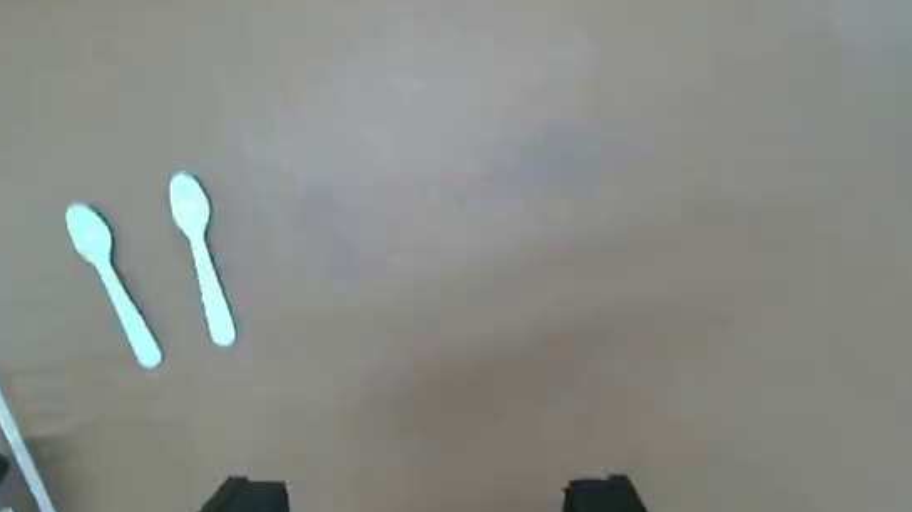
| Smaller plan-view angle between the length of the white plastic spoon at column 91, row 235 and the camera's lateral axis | 72 deg |
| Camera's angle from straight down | 6 deg |
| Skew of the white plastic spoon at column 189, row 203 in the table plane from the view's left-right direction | 79 deg |
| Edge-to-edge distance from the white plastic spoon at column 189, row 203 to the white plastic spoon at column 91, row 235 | 49 millimetres |
